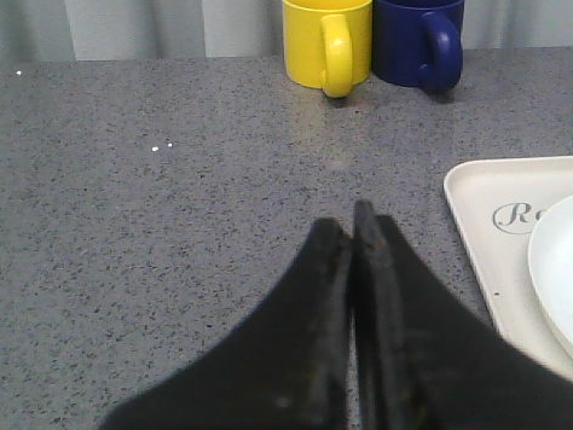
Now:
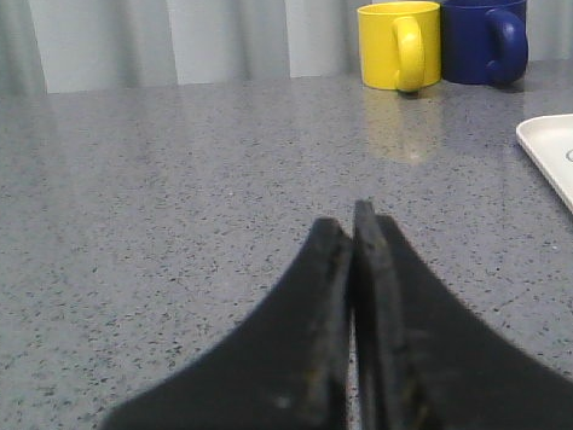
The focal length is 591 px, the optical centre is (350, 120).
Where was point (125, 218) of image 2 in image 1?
[5, 305]
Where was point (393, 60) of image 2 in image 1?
[319, 60]
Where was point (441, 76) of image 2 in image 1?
[371, 71]
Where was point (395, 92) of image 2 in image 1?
[321, 92]
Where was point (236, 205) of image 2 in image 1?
[135, 289]
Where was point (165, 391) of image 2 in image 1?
on the gripper
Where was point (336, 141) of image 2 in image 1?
[253, 177]
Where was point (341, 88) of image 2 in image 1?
[262, 81]
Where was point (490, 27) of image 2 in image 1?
[424, 31]
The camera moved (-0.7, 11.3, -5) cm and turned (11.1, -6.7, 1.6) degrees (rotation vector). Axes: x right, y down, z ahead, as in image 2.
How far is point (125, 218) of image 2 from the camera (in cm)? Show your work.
Match in image 1: (5, 305)
Lens distortion: small
Corrected for the turn = (5, 305) rotated by (-11.1, 6.7, -1.6) degrees = (75, 434)
Disparity in y = 434 - 218 = 216 px
Pixels from centre = 434 - 120 = 314 px
Depth = (focal length * move down - pixels from centre * move ahead) / disparity = (591 * 11.3 - 314 * (-5)) / 216 = (6678.3 - (-1570)) / 216 = 8248.3 / 216 = 38.2 cm
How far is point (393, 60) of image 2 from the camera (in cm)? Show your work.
Match in image 1: (319, 60)
Lens distortion: small
Corrected for the turn = (319, 60) rotated by (-11.1, 6.7, -1.6) degrees = (388, 175)
Disparity in y = 175 - 60 = 115 px
Pixels from centre = 175 - 120 = 55 px
Depth = (focal length * move down - pixels from centre * move ahead) / disparity = (591 * 11.3 - 55 * (-5)) / 115 = (6678.3 - (-275)) / 115 = 6953.3 / 115 = 60.5 cm
